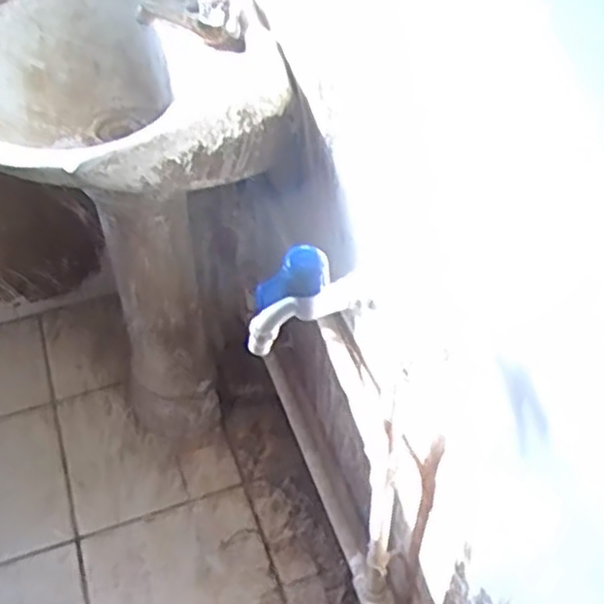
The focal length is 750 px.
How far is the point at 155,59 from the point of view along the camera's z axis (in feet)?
3.501

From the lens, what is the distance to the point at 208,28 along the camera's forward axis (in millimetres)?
922

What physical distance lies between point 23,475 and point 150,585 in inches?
13.77

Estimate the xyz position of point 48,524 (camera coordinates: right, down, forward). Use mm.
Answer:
(-458, 404, 1356)

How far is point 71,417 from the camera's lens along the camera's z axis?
59.49 inches

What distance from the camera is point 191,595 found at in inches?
49.84

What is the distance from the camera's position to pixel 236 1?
0.931 metres

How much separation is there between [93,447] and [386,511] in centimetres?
81.9

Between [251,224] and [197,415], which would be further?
[197,415]

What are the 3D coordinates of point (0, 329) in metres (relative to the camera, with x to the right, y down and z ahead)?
(-0.674, 0.061, 1.661)

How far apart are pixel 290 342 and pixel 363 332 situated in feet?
1.271

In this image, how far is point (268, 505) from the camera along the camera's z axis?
54.46 inches

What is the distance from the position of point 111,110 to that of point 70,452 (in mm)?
705

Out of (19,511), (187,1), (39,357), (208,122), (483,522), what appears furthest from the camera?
(39,357)

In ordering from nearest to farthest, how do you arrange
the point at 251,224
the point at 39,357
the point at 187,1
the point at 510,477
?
the point at 510,477 < the point at 187,1 < the point at 251,224 < the point at 39,357

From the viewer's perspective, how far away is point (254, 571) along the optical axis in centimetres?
128.0

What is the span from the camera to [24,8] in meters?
1.057

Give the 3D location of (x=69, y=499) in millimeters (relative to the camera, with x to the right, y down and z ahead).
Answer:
(-433, 367, 1392)

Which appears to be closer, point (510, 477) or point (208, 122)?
point (510, 477)

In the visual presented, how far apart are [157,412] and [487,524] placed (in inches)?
33.09

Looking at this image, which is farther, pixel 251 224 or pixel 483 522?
pixel 251 224

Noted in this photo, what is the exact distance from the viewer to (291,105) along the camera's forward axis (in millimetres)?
868

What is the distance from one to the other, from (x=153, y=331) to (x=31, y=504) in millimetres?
437
